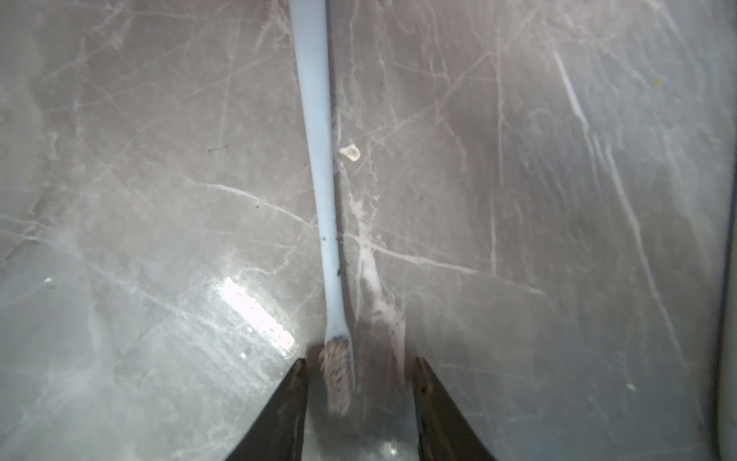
**Question:** Could you tell me the side and height adjustment to line the gripper up with the toothbrush at (305, 53)? Answer in centimetres. No need to be exact.
**Answer:** About 2 cm left and 10 cm up.

**Question:** Would the hand remain short of the toothbrush at (305, 53) following a 12 cm forward move along its axis? (Y/N)
**Answer:** N

